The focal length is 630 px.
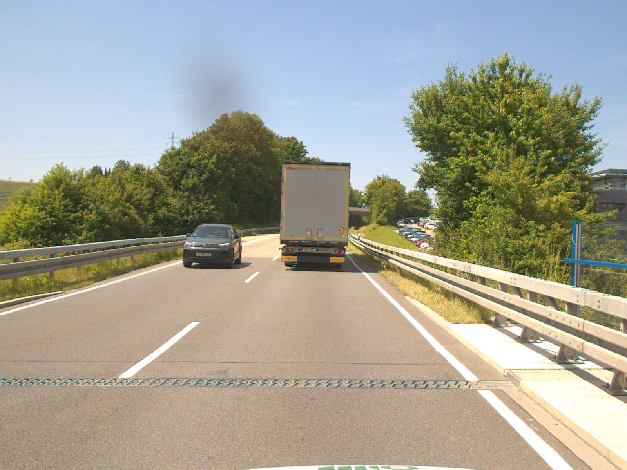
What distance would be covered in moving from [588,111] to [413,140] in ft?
28.6

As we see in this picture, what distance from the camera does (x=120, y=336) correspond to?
9.01m

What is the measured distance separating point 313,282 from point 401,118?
14.0m

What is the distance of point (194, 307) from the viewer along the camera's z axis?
12328mm

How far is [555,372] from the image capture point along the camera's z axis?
6399 millimetres

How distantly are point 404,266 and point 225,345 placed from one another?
563 inches

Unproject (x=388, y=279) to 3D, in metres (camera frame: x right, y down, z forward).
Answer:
(2.29, 1.31, 19.41)

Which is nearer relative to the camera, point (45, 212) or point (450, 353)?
point (450, 353)

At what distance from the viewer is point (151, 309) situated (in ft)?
39.4

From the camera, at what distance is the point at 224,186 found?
79.1 metres

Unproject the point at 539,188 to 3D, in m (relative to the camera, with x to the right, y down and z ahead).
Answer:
(8.40, -1.64, 23.23)

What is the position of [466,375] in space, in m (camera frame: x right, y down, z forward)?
(1.61, 1.40, 6.60)

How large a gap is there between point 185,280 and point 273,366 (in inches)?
455

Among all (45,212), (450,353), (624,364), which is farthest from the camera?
(45,212)

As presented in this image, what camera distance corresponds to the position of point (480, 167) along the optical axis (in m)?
24.4

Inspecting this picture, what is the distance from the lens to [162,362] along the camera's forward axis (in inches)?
289

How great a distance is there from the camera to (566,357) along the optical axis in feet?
23.0

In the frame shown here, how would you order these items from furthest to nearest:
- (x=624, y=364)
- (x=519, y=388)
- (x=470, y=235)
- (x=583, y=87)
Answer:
(x=583, y=87) > (x=470, y=235) > (x=519, y=388) > (x=624, y=364)

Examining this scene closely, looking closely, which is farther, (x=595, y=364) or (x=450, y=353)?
(x=450, y=353)

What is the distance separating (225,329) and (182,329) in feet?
2.11

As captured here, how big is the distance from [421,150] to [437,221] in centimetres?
450

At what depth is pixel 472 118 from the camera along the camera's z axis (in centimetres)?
2698

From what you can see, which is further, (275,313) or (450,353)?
(275,313)
